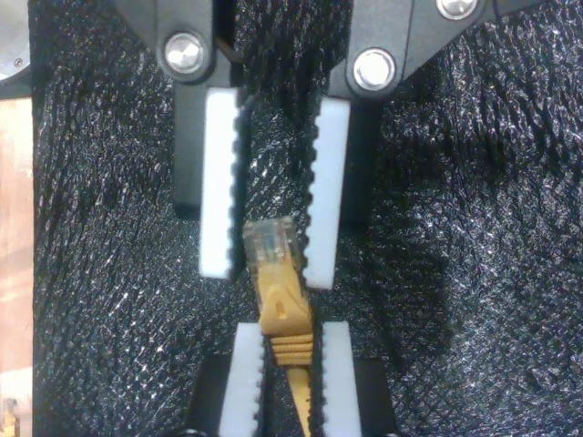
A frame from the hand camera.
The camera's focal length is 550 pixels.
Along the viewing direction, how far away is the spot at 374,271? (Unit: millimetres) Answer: Approximately 357 millimetres.
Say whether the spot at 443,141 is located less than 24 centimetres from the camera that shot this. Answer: no
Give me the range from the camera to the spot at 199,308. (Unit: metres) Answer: 0.376 metres from the camera.
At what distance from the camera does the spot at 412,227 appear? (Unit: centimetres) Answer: The depth is 35.5 centimetres.
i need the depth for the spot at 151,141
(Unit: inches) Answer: Estimated at 15.4 inches.
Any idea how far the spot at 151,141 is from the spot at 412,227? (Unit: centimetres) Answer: That's roughly 18.9 centimetres.
